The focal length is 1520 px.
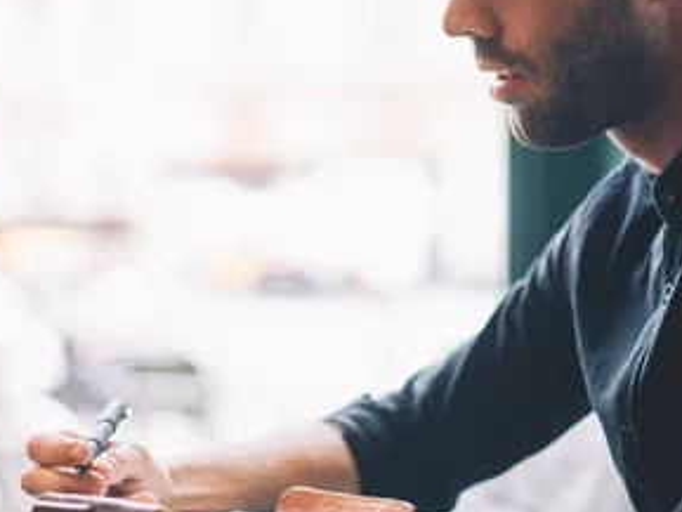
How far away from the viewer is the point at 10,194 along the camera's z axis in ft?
10.6

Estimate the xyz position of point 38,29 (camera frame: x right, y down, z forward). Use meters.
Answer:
(-0.64, -0.48, 3.17)

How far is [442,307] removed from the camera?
3143 millimetres

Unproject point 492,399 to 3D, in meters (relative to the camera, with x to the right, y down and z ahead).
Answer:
(0.15, 0.14, 1.53)

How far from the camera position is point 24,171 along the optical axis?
3214mm

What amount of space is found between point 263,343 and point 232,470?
1788 millimetres

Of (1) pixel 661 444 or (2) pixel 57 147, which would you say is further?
(2) pixel 57 147

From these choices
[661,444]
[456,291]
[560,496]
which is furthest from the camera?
[456,291]

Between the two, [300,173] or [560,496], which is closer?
[560,496]

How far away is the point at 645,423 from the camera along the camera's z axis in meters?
1.25

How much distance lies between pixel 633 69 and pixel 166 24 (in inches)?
77.7

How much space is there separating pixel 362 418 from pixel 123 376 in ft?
5.88

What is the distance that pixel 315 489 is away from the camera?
1.36 metres

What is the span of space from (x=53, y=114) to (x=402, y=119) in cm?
74

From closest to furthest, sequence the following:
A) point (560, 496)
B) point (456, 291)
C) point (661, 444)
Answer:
point (661, 444) → point (560, 496) → point (456, 291)

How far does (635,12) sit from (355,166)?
6.26 feet

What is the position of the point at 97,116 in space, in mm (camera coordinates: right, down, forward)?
(-514, -295, 3191)

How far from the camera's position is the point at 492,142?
3.04 meters

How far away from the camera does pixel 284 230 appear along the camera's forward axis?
3191 mm

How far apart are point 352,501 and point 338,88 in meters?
1.99

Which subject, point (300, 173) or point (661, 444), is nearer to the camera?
point (661, 444)

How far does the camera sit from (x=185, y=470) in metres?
1.39

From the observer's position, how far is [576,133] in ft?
4.34
